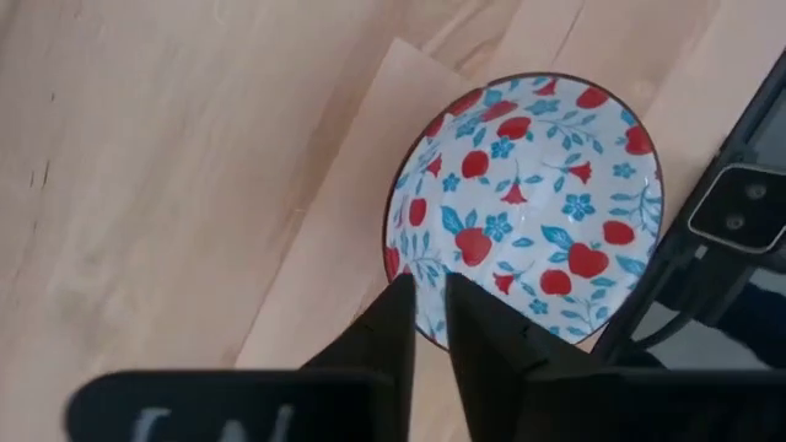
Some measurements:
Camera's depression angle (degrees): 73
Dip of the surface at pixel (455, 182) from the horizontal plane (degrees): 15
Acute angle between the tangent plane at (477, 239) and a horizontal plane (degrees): 11
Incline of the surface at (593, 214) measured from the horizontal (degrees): 63
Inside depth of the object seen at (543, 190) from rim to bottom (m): 0.045
